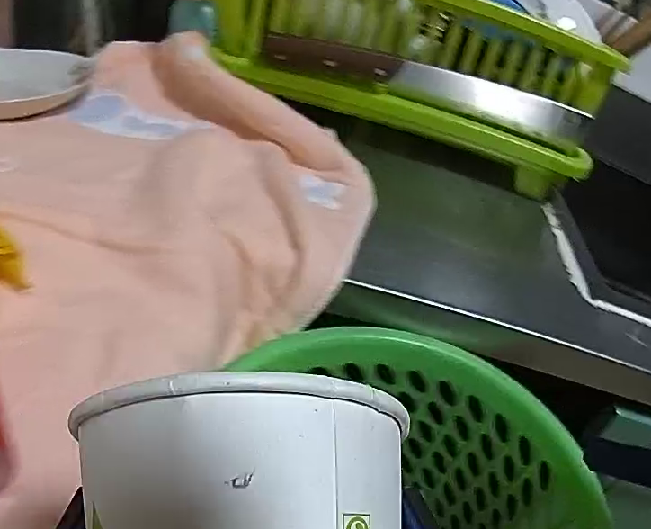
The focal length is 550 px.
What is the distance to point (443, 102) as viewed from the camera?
48.6cm

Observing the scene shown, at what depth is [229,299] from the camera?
31.6 cm

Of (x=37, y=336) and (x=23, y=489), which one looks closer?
(x=23, y=489)

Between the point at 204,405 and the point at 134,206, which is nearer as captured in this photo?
the point at 204,405

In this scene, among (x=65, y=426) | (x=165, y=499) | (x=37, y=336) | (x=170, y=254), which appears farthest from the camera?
(x=170, y=254)

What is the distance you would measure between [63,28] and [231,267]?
0.474 m

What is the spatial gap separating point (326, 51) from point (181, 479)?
0.441 metres

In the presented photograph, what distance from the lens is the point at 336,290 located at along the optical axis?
352 millimetres

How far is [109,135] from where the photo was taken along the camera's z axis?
1.465 ft

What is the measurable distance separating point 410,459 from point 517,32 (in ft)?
1.234

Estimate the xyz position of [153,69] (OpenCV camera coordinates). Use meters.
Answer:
(-0.176, -0.214, 0.551)

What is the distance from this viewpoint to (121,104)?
501 millimetres

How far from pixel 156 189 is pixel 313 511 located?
0.998ft

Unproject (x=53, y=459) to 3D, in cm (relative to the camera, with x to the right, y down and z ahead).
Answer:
(-11.3, 7.9, 20.0)

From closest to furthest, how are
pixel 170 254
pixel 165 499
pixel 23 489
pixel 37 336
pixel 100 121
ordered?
pixel 165 499 → pixel 23 489 → pixel 37 336 → pixel 170 254 → pixel 100 121

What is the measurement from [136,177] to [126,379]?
0.189 meters

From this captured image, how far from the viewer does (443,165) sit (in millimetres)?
558

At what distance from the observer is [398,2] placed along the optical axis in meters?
0.449

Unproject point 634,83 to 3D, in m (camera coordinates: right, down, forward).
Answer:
(0.482, -0.296, 0.735)

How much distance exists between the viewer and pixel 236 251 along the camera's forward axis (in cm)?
34.8

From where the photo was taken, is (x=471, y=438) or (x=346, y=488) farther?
(x=471, y=438)

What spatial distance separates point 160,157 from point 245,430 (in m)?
0.350

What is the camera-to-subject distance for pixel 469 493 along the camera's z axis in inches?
15.08
